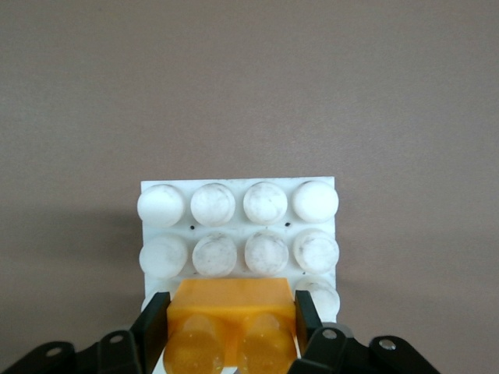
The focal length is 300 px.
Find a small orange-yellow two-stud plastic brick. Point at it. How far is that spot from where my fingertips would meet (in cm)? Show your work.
Where the fingertips would meet: pixel (233, 304), depth ≈ 16.4 cm
Small orange-yellow two-stud plastic brick: pixel (226, 322), depth ≈ 13.8 cm
Ahead = object depth − fingertip depth = 13.8 − 16.4 = -2.6 cm
Right of the fingertips ≈ -0.1 cm
Down from the fingertips ≈ -0.1 cm
Distance = √(ahead² + right² + down²) = √((-2.6)² + (-0.1)² + (-0.1)²) = 2.6 cm
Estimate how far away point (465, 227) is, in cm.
21.2
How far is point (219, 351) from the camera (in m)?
0.123
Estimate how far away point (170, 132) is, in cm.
20.1
